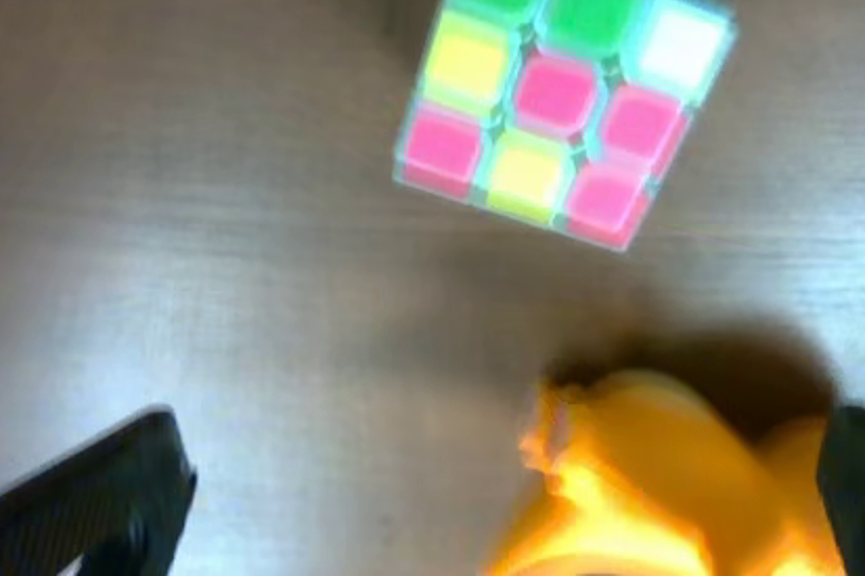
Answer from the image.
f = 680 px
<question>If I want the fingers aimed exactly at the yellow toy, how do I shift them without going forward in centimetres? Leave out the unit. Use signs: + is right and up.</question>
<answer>(+4.5, -9.4)</answer>
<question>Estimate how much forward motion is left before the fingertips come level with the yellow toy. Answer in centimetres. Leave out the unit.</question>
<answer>6.9</answer>
